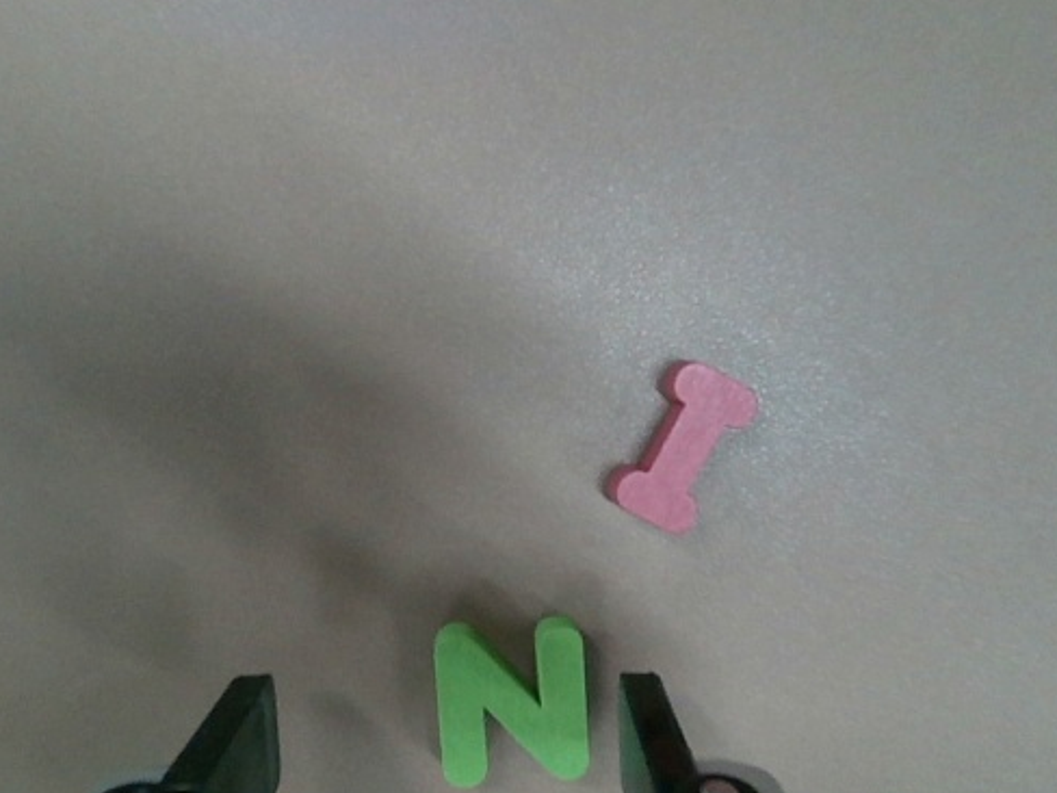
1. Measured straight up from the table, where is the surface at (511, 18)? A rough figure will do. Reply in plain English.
Measured up from the table, the surface at (511, 18) is at 0 millimeters.
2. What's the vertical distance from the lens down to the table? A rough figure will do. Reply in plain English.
The camera is 164 millimeters above the table.
